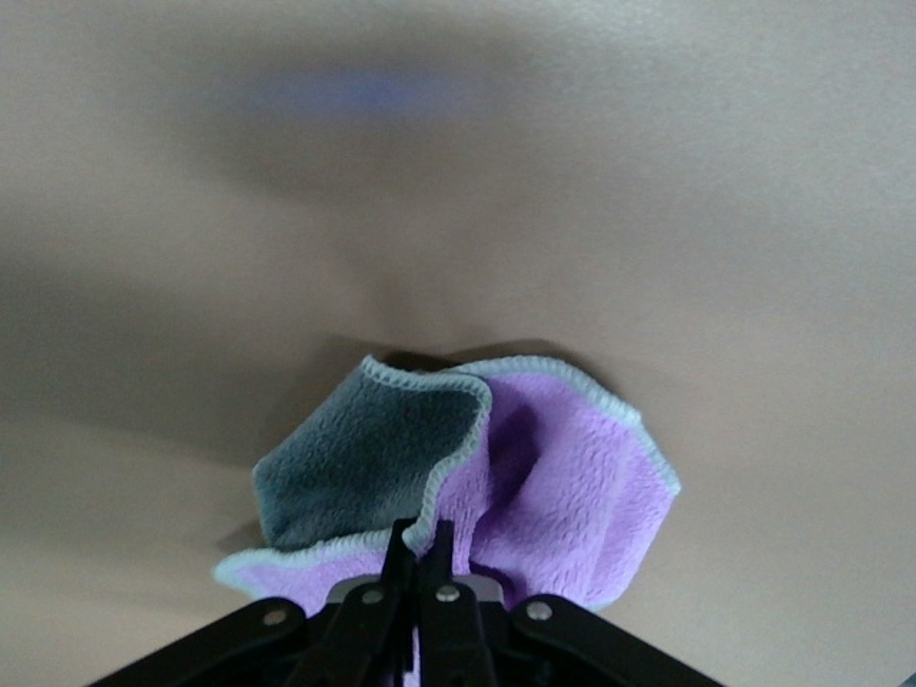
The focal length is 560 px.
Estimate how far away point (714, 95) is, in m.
0.138
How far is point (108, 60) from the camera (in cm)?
13.1
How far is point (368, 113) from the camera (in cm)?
13.8
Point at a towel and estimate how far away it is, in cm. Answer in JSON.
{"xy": [554, 485], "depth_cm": 16.8}
